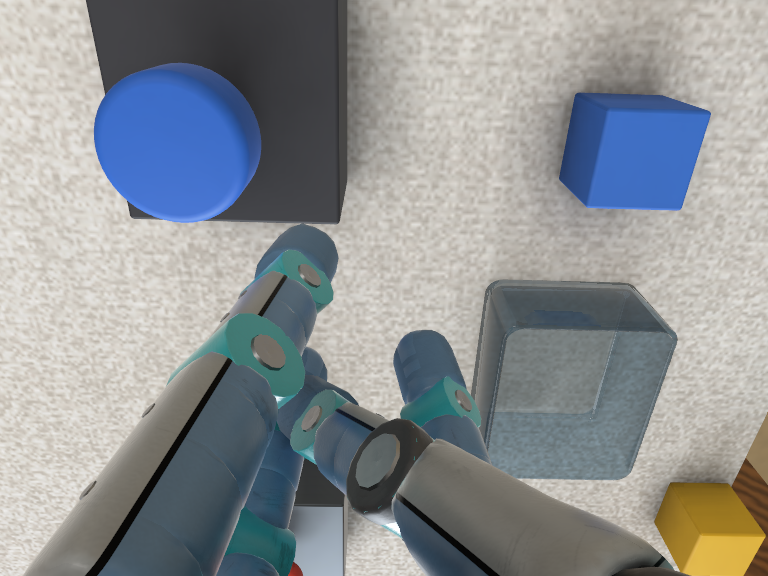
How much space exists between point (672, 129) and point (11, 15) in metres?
0.337

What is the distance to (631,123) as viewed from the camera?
9.94 inches

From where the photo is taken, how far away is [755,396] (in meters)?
0.396

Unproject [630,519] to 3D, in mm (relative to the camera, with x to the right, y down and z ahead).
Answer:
(214, 201, 460)

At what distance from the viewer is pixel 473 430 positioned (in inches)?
4.52

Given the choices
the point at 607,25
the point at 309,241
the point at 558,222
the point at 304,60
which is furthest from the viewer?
the point at 558,222

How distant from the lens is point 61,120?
11.76 inches

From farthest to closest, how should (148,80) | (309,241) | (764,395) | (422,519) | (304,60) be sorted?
(764,395)
(304,60)
(148,80)
(309,241)
(422,519)

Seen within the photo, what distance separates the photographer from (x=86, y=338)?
36.8cm

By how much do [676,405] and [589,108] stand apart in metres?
0.249

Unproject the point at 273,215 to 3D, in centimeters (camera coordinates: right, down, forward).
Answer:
(-5.2, -3.4, 25.2)

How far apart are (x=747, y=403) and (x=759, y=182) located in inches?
6.98

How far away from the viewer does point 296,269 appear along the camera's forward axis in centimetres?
10.1

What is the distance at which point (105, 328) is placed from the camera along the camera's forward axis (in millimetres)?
364

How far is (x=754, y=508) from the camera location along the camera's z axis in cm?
88.8

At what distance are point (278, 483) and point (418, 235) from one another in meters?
0.239

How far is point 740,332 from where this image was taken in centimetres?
36.9

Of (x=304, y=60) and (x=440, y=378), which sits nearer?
(x=440, y=378)

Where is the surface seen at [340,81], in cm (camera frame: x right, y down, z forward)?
(-1.9, -9.1, 23.5)

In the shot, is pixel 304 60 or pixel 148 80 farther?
pixel 304 60

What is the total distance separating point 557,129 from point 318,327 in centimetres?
19.6

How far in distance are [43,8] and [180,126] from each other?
178mm

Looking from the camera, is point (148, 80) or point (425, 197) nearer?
point (148, 80)
